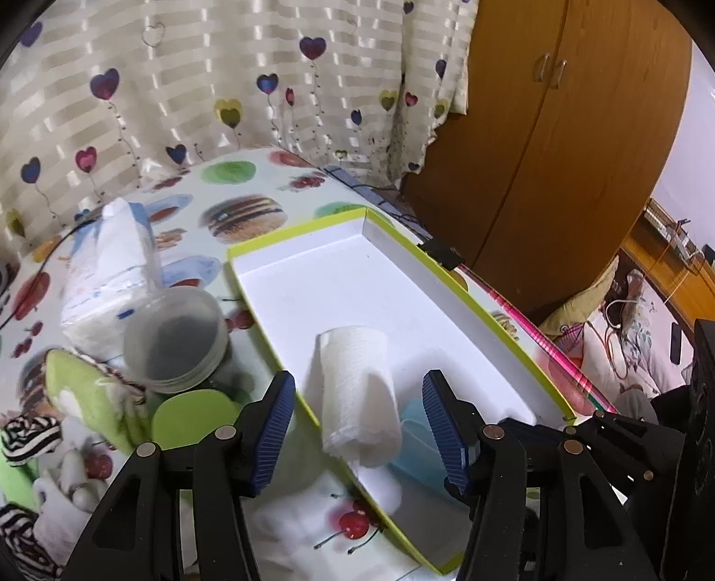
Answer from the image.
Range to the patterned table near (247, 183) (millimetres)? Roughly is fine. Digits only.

369

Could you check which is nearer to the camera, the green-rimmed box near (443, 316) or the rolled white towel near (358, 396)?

rolled white towel

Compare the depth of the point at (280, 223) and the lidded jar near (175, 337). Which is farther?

point at (280, 223)

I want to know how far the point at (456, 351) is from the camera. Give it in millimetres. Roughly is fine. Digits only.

221

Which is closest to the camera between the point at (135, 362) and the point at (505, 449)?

point at (505, 449)

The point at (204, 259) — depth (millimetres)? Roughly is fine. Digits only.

261

